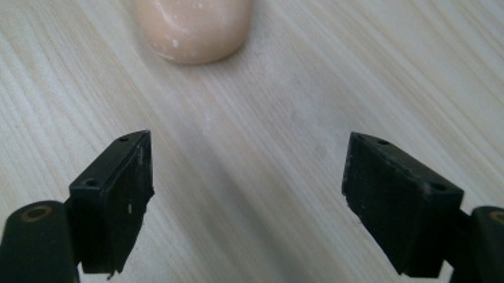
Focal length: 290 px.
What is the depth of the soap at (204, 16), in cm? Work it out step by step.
Physical span ≈ 5.2 cm
Endpoints: (134, 16), (251, 16)
Span in the image = 251 - 134 = 117 px
Depth = focal length * physical span / span in the image = 290 * 5.2 / 117 = 12.9 cm
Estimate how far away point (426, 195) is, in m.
0.063
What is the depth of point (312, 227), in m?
0.135
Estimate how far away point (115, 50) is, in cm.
14.8
